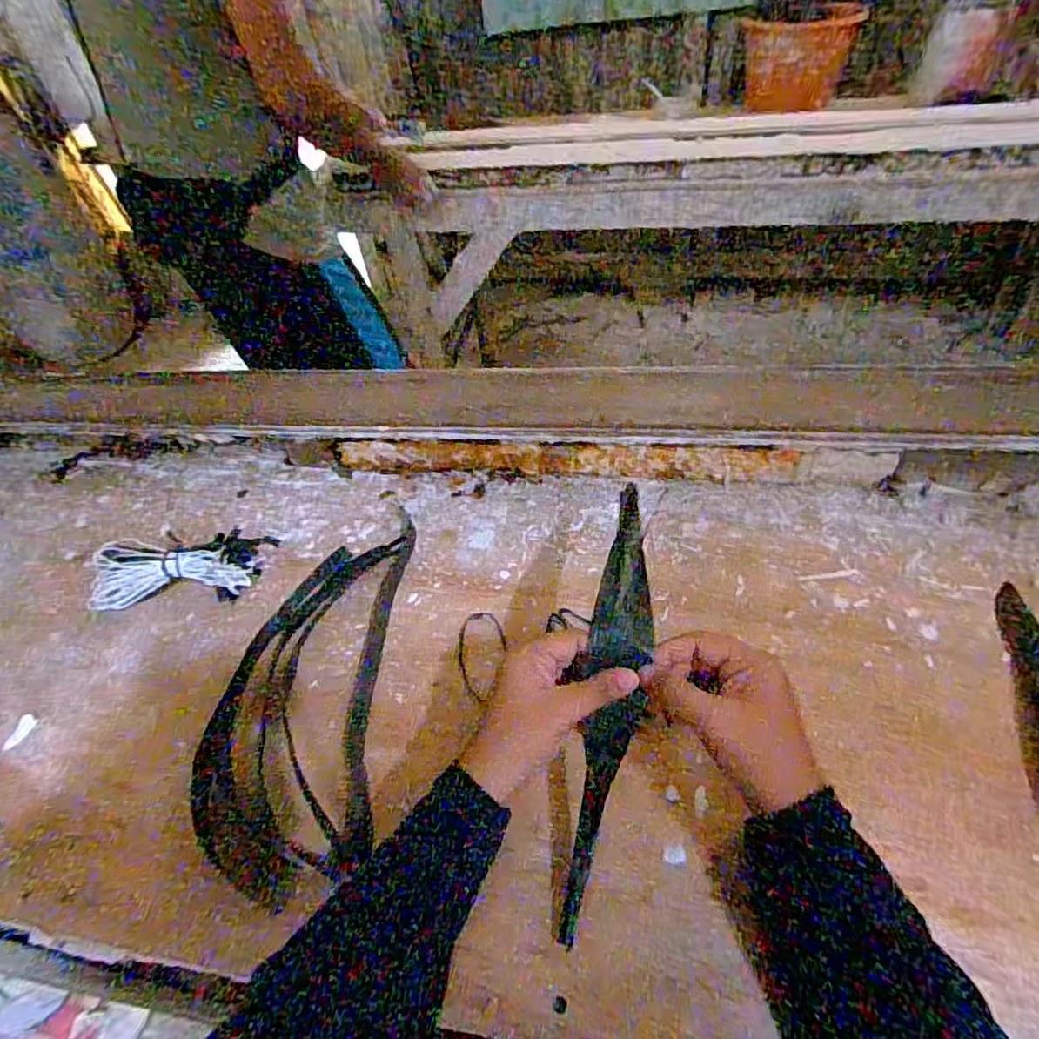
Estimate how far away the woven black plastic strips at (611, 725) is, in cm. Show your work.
Opposite edges: (635, 483), (568, 949)
True size ~ 30.4 cm
Size in the image = sqrt((635 - 568)**2 + (949 - 483)**2) = 471 px
Focal length ~ 610 px
Depth = focal length * true size / size in the image = 610 * 30.4 / 471 = 39.4 cm
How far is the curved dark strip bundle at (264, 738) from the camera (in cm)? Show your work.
Opposite edges: (325, 558), (274, 911)
True size ~ 29.1 cm
Size in the image = sqrt((325 - 274)**2 + (911 - 558)**2) = 357 px
Depth = focal length * true size / size in the image = 610 * 29.1 / 357 = 49.7 cm
